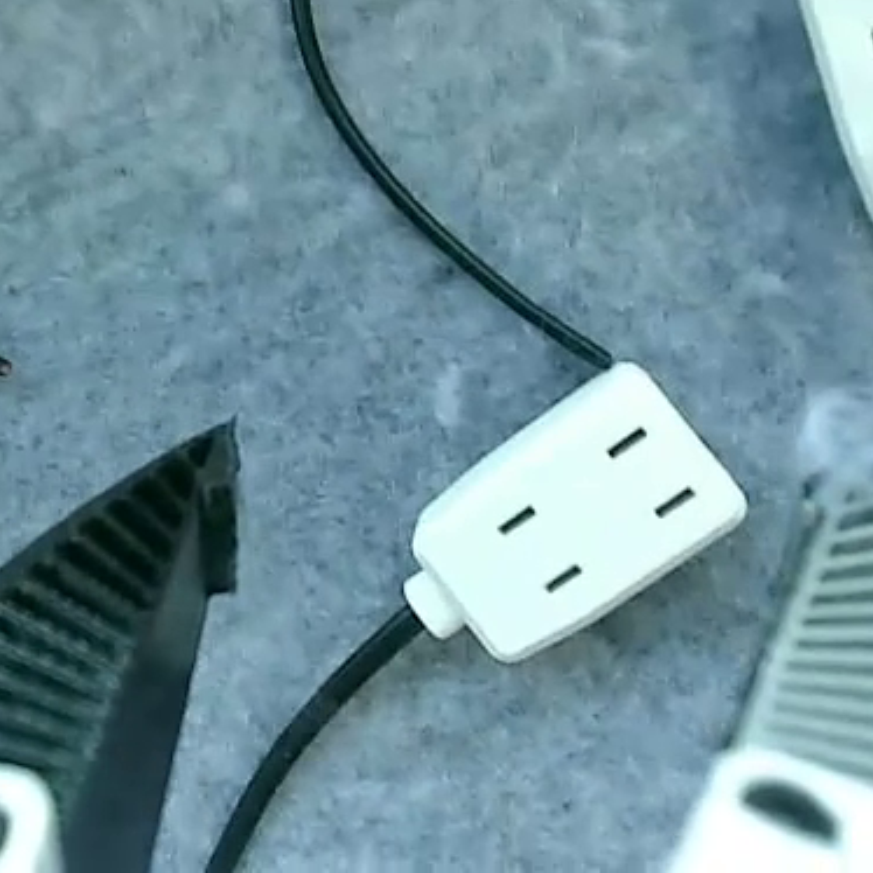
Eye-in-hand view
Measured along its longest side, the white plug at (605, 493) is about 2.2 inches.
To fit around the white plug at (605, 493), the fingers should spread 1.2 inches.
